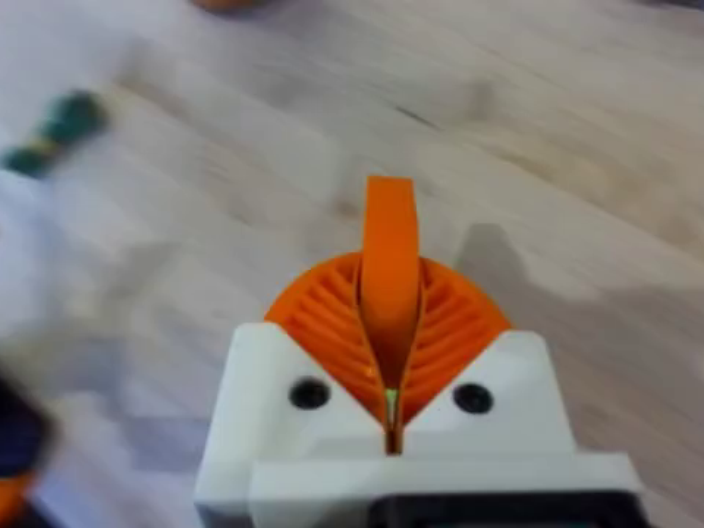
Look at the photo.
pixel <99, 172> camera range (cm)	47.8
pixel <66, 451> camera range (cm)	46.8
pixel <52, 349> camera range (cm)	48.1
pixel <565, 156> camera range (cm)	36.1
pixel <314, 41> camera range (cm)	42.6
pixel <338, 65> camera range (cm)	41.8
